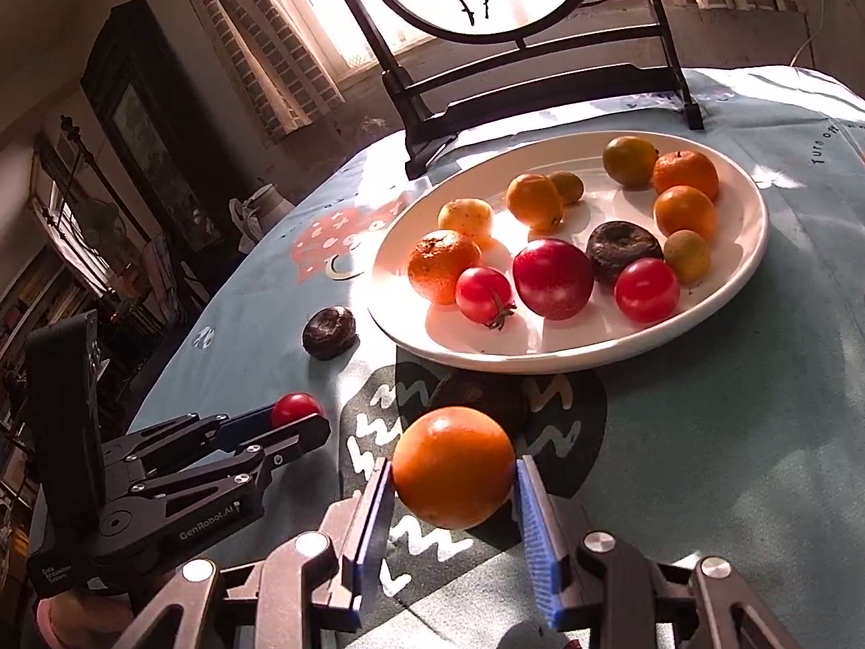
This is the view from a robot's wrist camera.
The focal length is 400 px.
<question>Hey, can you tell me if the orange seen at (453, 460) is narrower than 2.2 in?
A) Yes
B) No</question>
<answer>A</answer>
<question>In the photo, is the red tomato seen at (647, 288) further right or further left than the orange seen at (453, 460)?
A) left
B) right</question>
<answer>B</answer>
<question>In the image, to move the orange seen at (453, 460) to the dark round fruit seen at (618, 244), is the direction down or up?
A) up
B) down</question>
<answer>A</answer>
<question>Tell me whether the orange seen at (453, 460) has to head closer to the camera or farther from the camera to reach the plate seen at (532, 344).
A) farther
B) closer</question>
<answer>A</answer>
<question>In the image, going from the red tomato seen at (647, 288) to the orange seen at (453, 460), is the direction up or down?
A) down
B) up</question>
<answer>A</answer>
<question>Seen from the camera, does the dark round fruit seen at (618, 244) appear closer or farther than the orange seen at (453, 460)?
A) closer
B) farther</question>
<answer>B</answer>
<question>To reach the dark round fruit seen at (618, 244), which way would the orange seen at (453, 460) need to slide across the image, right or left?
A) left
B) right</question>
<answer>B</answer>
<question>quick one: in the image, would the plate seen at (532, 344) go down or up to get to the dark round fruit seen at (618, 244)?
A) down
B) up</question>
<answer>B</answer>
